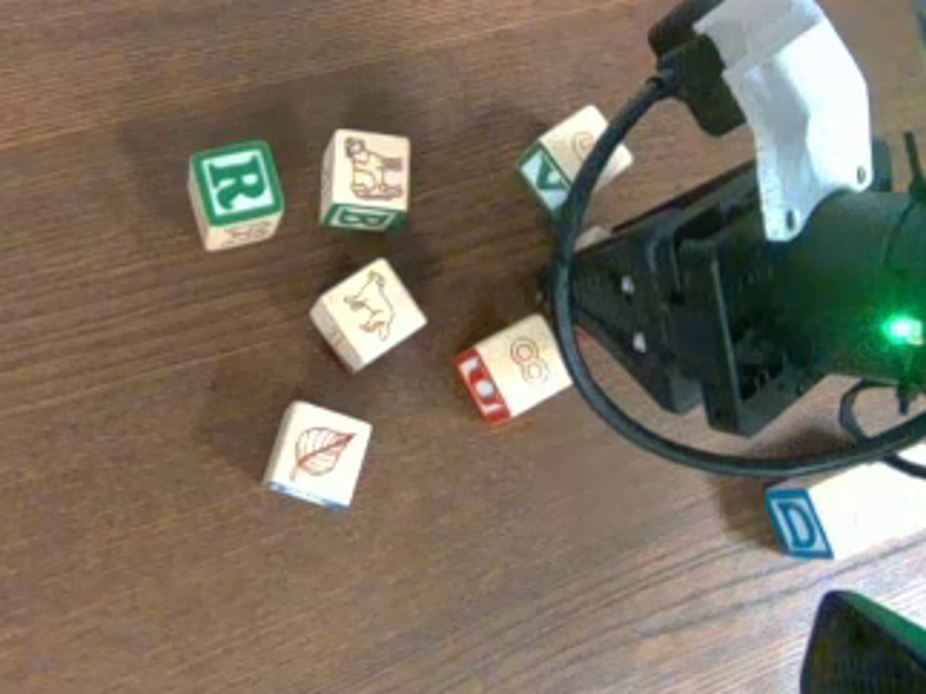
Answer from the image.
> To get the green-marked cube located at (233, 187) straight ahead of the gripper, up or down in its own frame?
Down.
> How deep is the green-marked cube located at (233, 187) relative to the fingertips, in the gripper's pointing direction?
Around 26 centimeters.
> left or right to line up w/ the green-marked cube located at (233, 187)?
Left.
